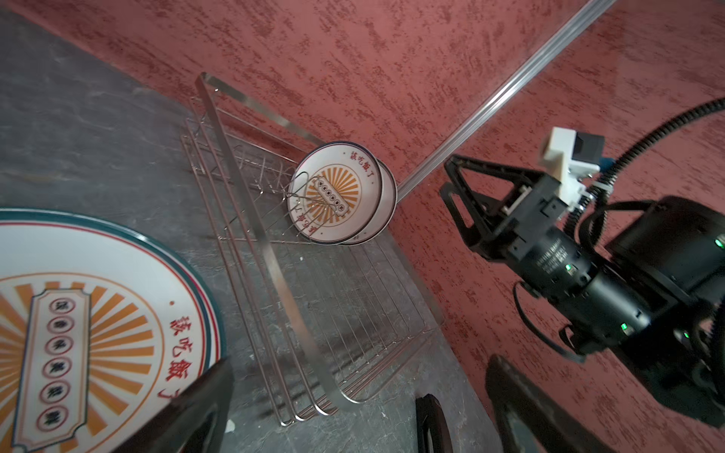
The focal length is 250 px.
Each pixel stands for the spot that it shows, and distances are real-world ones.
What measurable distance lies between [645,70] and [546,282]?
778 millimetres

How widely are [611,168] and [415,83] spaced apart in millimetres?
506

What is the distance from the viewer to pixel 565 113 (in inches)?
27.79

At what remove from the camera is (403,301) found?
2.067 feet

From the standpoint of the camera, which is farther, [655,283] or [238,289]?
[238,289]

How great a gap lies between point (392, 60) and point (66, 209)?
589 millimetres

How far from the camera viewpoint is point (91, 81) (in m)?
0.33

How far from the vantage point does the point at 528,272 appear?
0.770 feet

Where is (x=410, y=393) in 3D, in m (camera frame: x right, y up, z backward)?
(0.085, -0.265, -0.427)

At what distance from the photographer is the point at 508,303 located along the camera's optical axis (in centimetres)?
68.8

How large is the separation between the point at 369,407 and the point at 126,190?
385mm

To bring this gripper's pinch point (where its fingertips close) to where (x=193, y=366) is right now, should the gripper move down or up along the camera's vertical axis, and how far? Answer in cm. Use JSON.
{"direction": "down", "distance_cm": 5.0}

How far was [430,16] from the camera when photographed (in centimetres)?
53.7

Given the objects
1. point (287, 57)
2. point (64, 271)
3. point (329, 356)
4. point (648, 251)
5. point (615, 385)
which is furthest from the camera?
point (615, 385)

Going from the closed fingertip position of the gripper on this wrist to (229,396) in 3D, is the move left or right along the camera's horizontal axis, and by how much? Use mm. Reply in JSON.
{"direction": "left", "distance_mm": 47}

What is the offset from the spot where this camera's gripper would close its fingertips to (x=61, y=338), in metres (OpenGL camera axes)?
(-0.187, -0.016, -0.066)

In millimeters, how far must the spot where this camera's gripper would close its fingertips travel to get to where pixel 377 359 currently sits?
360

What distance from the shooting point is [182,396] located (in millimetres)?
74

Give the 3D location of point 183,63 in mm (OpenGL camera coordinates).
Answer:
(-299, 257, -432)

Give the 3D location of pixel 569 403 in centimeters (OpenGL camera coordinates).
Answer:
(48.0, -38.0, -57.9)

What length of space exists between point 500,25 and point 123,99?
0.79 metres

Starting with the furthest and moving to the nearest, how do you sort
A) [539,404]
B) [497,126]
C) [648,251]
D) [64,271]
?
[497,126]
[648,251]
[64,271]
[539,404]

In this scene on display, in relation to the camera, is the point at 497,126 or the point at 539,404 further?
the point at 497,126

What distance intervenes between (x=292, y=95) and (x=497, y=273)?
0.68 metres

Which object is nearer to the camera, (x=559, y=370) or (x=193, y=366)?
(x=193, y=366)

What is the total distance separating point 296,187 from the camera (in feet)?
1.56

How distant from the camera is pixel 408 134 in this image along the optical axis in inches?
30.39
